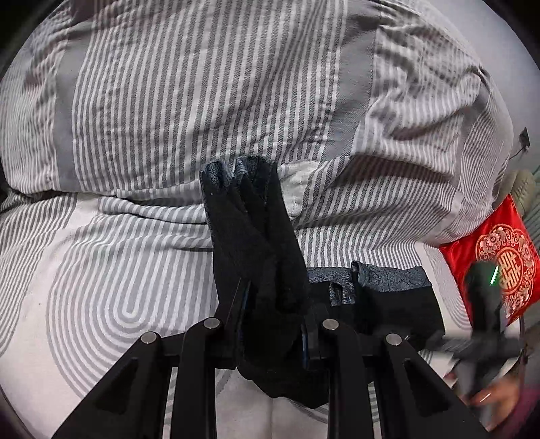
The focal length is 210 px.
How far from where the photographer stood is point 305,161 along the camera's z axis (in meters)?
0.320

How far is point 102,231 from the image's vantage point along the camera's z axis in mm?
258

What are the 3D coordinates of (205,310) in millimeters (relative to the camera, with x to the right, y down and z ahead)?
(-88, 114, 257)

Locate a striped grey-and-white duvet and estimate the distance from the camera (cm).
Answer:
(236, 101), 23.2 cm

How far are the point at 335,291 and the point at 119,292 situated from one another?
0.326 meters

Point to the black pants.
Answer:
[257,243]

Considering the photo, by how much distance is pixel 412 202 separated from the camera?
35.2cm

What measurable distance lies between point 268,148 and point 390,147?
0.188 meters

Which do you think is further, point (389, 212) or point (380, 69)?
point (389, 212)

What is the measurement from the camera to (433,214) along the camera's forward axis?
390 millimetres

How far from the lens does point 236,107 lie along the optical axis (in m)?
0.237

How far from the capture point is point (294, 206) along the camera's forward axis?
0.330 meters

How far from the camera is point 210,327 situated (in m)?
0.074

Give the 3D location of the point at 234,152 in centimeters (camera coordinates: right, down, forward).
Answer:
(-5.0, -10.3, 27.6)

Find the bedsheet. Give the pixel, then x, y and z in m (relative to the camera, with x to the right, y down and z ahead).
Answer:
(101,286), at (-0.238, 0.085, 0.213)

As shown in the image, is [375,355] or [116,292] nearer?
[375,355]

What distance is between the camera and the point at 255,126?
0.873ft

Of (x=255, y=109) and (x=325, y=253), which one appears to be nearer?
(x=255, y=109)

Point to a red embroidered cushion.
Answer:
(468, 250)

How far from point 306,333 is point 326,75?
32.1cm

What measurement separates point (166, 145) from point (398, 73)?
1.217 ft
